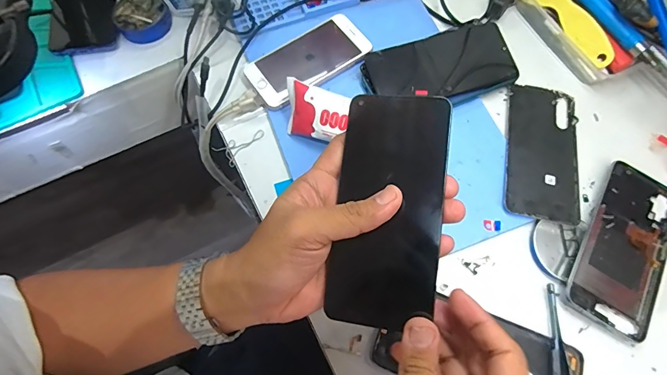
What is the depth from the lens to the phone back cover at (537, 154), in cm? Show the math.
Opposite edges: (546, 88), (541, 219)
Real size across the line of sight ≈ 13.4 cm
Size in pixels = √((546 - 541)² + (219 - 88)²) = 131 px
Focal length ≈ 380 px
Depth = focal length × real size / size in pixels = 380 × 13.4 / 131 = 38.9 cm
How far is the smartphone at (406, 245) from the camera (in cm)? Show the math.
Opposite edges: (400, 96), (376, 328)
Real size across the line of sight ≈ 16.2 cm
Size in pixels = √((400 - 376)² + (328 - 96)²) = 233 px
Depth = focal length × real size / size in pixels = 380 × 16.2 / 233 = 26.4 cm
